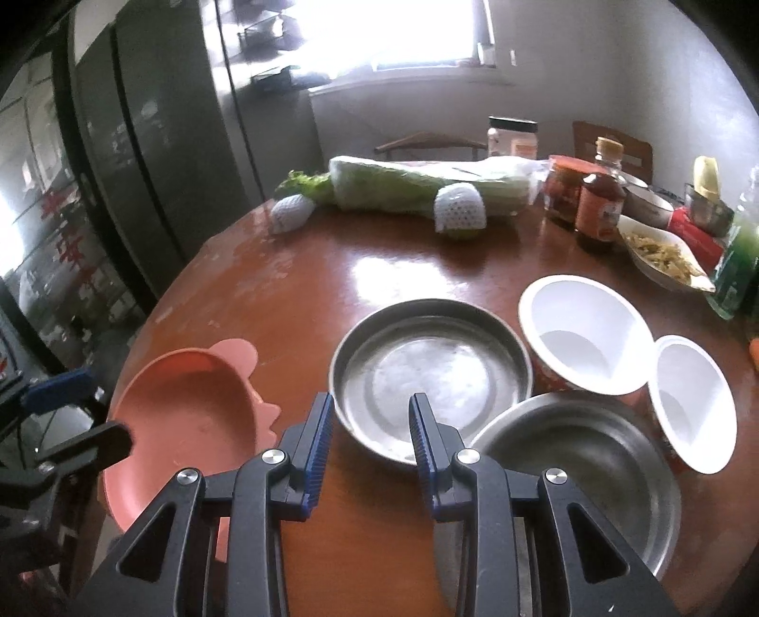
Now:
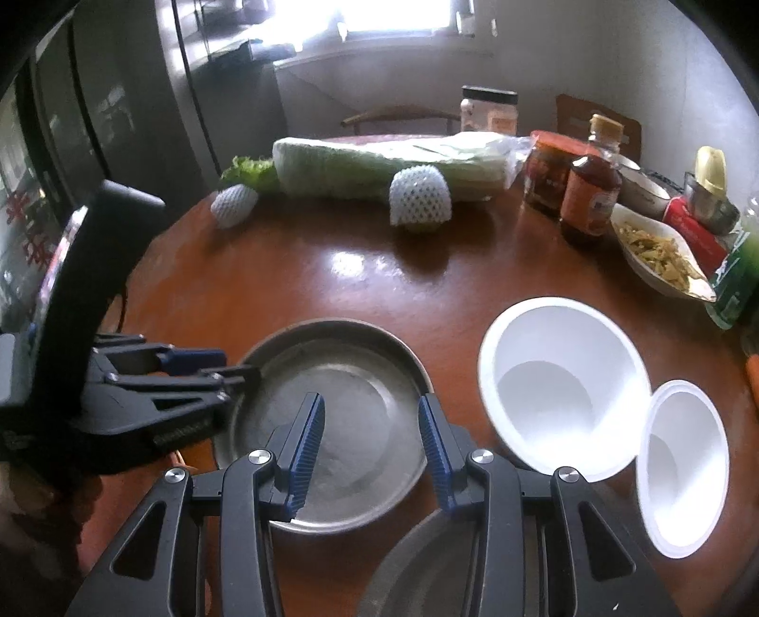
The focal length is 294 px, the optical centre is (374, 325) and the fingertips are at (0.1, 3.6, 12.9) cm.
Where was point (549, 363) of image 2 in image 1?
[570, 332]
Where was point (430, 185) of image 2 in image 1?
[469, 198]
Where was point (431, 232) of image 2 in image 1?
[468, 239]
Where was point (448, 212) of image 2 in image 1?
[483, 221]
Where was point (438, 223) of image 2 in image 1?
[475, 230]
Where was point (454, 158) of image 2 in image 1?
[487, 178]
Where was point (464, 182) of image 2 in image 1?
[496, 197]
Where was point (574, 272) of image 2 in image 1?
[590, 271]
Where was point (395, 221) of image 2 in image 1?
[441, 228]
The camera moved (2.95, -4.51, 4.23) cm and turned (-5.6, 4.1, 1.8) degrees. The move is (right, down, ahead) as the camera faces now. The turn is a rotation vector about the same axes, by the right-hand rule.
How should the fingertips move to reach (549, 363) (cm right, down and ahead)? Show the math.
In image 1: (570, 332)
Lens distortion: too large to triangulate
Depth by eye ~ 17.6 cm
Right of the camera ~ 12.1 cm
Down from the camera ~ 2.7 cm
Offset = (right, down, depth) - fingertips = (12.1, 2.7, 17.6) - (0.1, 3.6, 12.9) = (12.0, -0.9, 4.7) cm
Between the fingers? no
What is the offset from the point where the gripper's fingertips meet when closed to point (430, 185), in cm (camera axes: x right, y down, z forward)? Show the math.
In image 1: (469, 198)
Lens distortion: too large to triangulate
Depth by eye ~ 24.7 cm
Right of the camera ~ 5.2 cm
Down from the camera ~ -12.9 cm
Offset = (right, down, depth) - fingertips = (5.2, -12.9, 24.7) - (0.1, 3.6, 12.9) = (5.1, -16.5, 11.8) cm
Between the fingers? no
